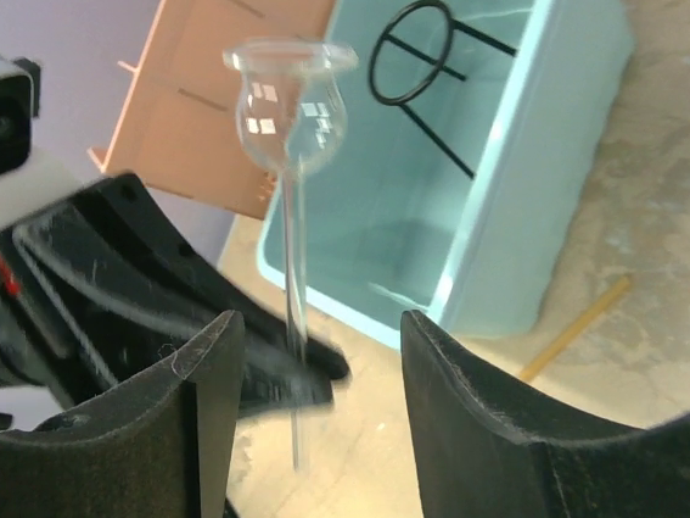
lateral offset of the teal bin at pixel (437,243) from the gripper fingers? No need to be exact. Right 104 mm.
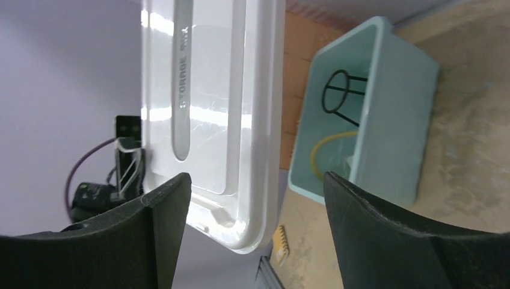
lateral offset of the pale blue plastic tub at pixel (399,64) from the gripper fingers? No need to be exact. Right 201 mm.
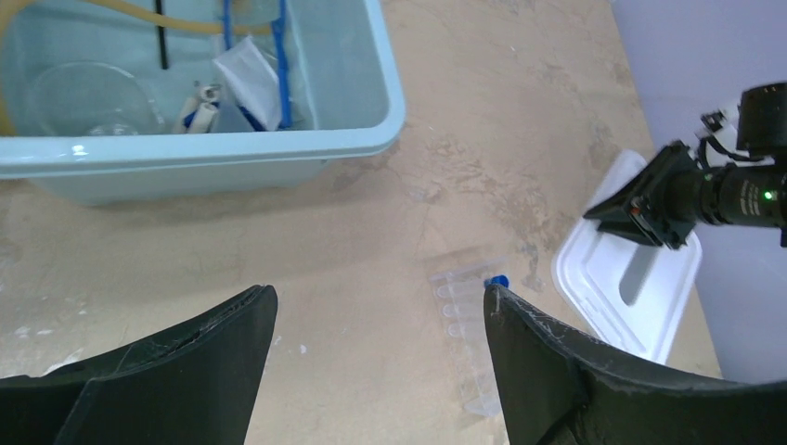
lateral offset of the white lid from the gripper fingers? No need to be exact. Right 273 mm.
